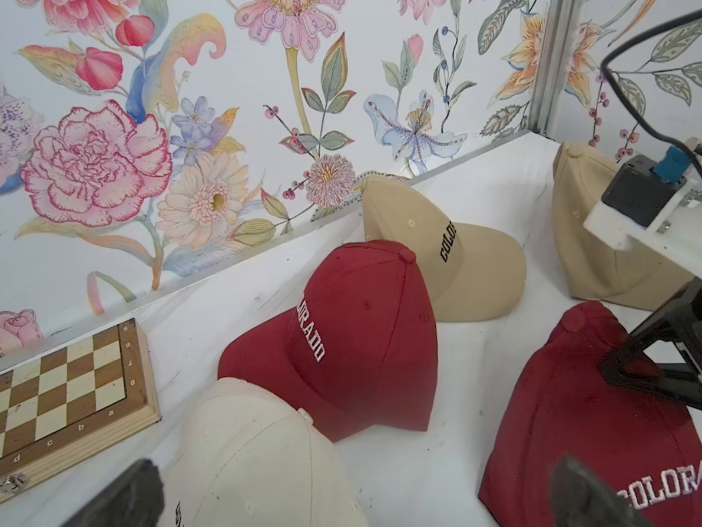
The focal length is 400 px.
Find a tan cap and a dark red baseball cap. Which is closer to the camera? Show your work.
Tan cap: at (470, 260), depth ≈ 48.9 cm
Dark red baseball cap: at (631, 437), depth ≈ 25.2 cm
Comparison: 25.2 < 48.9
Closer to the camera: dark red baseball cap
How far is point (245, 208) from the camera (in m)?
0.573
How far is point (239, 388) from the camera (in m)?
0.315
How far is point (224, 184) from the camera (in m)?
0.539
